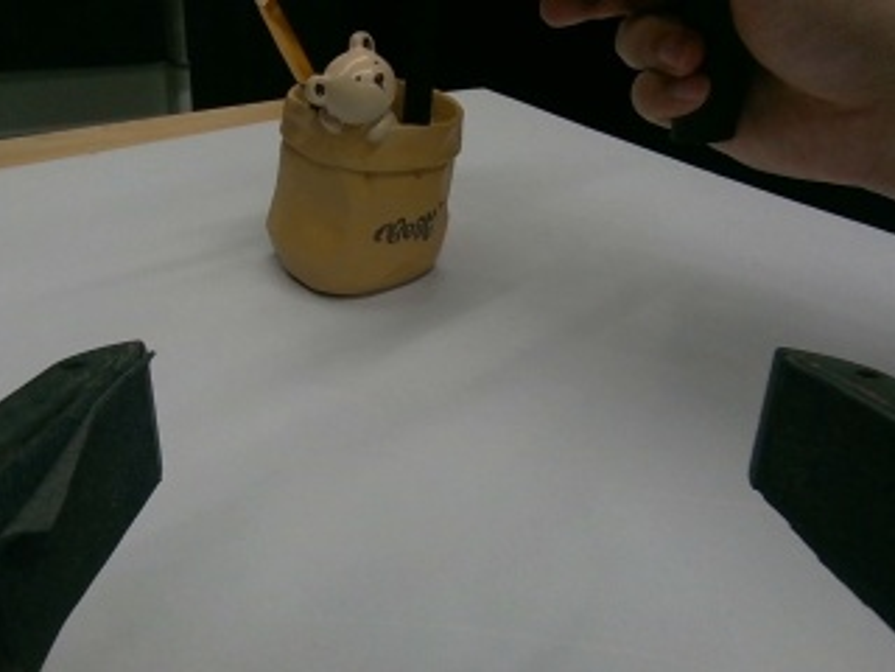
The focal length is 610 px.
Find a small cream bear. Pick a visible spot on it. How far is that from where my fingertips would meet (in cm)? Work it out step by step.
Where the fingertips would meet: pixel (444, 376), depth ≈ 11.4 cm
Small cream bear: pixel (353, 91), depth ≈ 21.6 cm
Forward = object depth - fingertip depth = 21.6 - 11.4 = 10.2 cm
Right of the fingertips ≈ -2.4 cm
Down from the fingertips ≈ -9.5 cm
Distance = √(forward² + right² + down²) = √(10.2² + (-2.4)² + (-9.5)²) = 14.1 cm
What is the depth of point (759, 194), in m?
0.465
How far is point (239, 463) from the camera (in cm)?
19.3
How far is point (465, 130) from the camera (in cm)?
49.8
